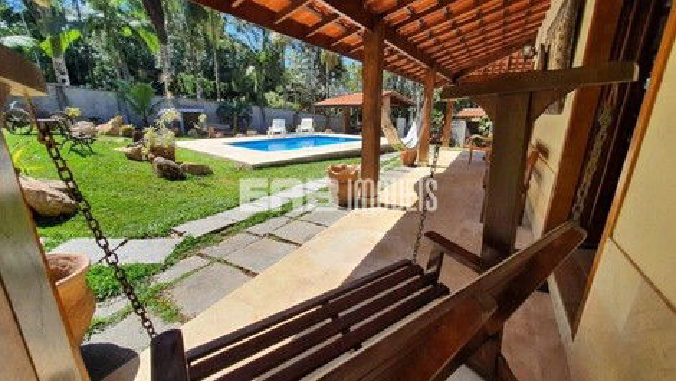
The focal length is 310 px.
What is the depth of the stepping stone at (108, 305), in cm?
221.7
